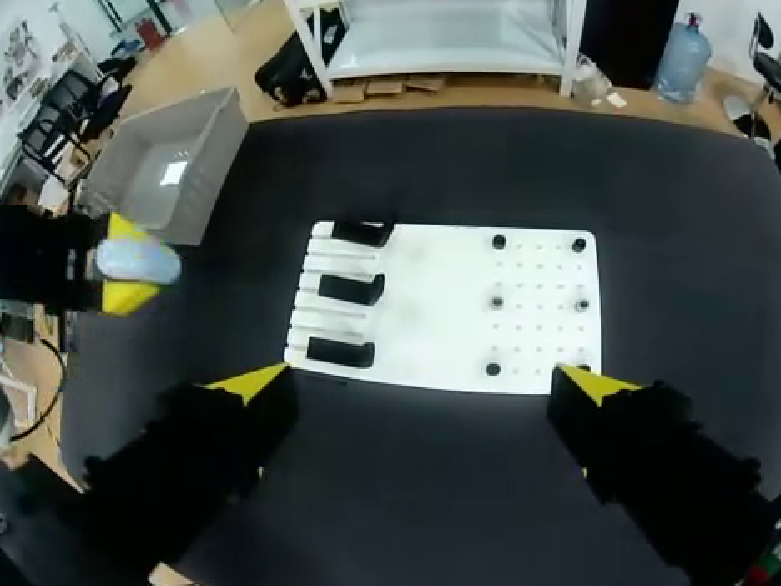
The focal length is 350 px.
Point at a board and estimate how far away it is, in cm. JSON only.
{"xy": [438, 333], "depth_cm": 31.1}
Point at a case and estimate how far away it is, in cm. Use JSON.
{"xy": [141, 262], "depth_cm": 14.1}
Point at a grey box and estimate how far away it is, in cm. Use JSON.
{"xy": [171, 161], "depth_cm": 49.1}
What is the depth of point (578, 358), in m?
0.286
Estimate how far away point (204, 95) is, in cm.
42.8
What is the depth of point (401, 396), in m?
0.292
